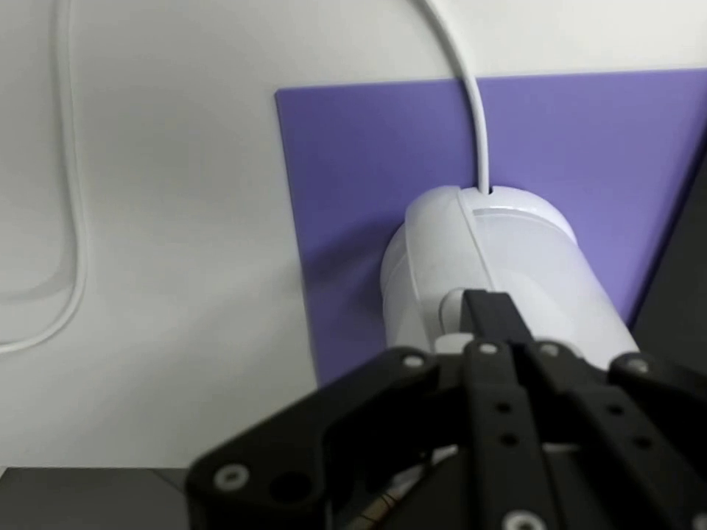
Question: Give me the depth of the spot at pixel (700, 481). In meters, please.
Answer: 0.074 meters.

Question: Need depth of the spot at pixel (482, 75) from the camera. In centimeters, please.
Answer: 30.1 centimeters.

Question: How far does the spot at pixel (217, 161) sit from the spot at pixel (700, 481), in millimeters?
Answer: About 312 millimeters.

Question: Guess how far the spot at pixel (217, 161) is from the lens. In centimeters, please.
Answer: 34.0 centimeters from the camera.

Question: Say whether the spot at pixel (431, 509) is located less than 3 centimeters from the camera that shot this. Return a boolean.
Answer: false

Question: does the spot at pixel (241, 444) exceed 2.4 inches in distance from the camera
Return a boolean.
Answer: true

